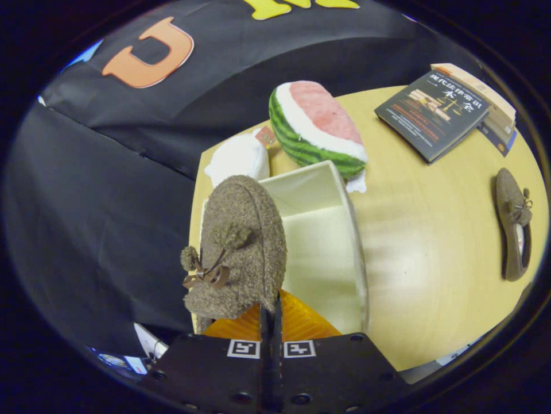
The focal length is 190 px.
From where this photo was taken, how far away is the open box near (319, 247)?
30.3 centimeters, roughly.
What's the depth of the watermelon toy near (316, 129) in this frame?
26.0 centimeters, roughly.
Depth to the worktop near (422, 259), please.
Close to 21.6 centimeters.
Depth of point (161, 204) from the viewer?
It's about 76.0 centimeters away.
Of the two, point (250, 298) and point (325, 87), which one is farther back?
Point (325, 87), by depth.
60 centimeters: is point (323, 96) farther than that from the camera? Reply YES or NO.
NO
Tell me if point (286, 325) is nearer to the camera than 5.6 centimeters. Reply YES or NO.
NO
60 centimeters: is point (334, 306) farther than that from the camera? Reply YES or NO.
NO
